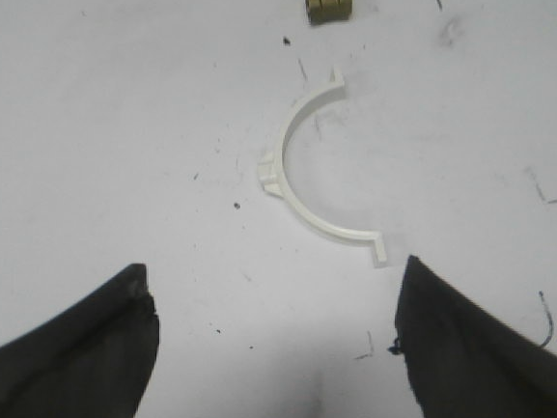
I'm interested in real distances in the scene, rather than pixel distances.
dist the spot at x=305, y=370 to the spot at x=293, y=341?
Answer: 0.018 m
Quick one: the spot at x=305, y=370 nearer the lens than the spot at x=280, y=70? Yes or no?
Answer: Yes
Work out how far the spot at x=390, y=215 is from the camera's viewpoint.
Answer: 0.327 m
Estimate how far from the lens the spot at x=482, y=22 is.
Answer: 0.370 m
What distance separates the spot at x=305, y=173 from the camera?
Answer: 0.340 m
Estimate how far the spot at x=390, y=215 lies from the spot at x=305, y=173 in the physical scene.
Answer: 0.067 m
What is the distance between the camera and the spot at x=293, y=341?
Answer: 0.306 m
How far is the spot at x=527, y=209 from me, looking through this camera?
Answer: 0.323 m
